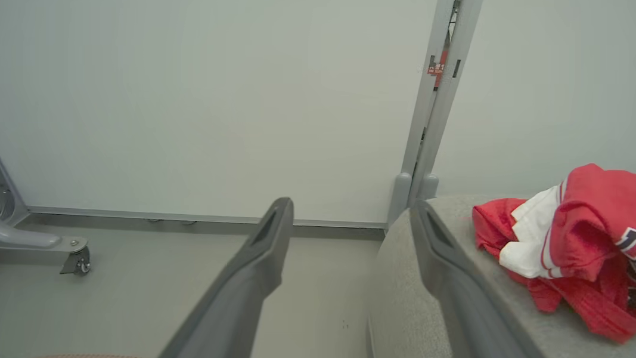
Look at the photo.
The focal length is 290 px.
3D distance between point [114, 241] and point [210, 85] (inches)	20.6
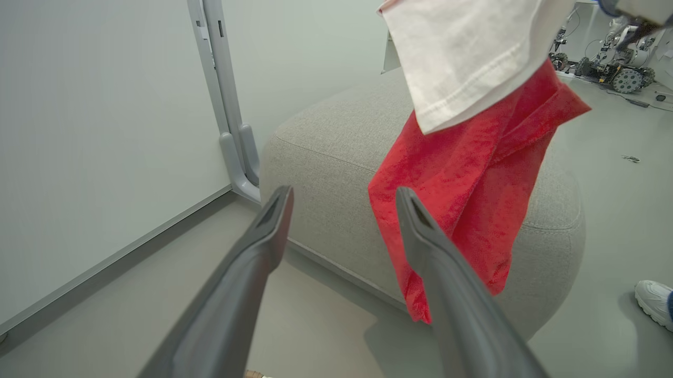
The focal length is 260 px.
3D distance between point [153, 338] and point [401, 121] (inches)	26.1
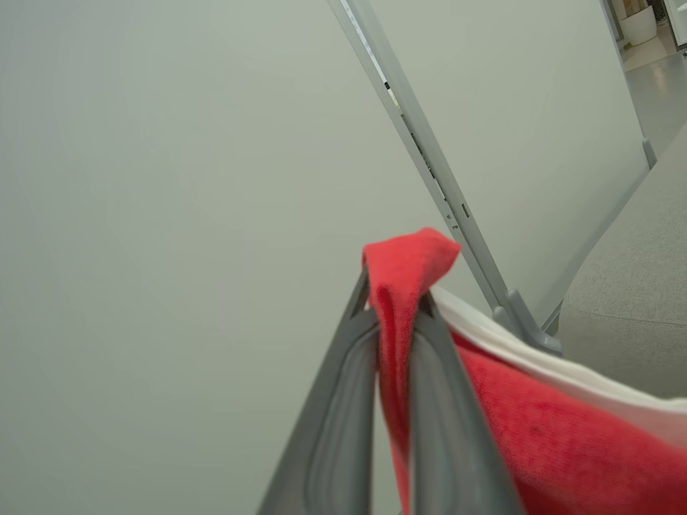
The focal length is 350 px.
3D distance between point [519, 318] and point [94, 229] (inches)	35.7
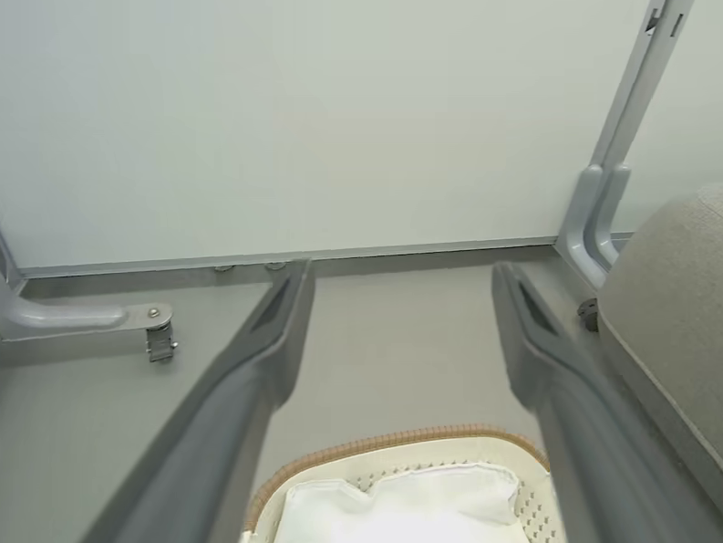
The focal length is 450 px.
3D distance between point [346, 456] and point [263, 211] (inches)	17.5
